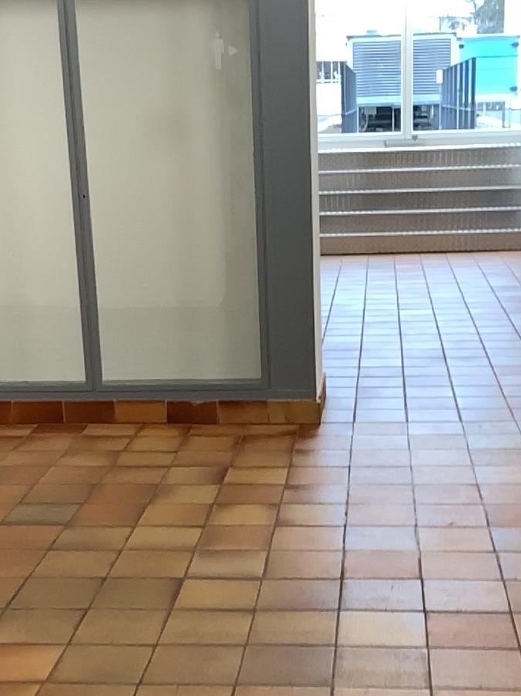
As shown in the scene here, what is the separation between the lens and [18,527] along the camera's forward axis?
4406 mm

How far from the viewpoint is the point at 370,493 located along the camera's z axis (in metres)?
4.67

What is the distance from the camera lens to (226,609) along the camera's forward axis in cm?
363

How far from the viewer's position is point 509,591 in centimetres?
369

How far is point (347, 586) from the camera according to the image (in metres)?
3.78

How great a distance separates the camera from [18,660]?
3.30m

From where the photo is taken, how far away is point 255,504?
15.0 feet

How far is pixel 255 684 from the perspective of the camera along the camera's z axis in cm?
314
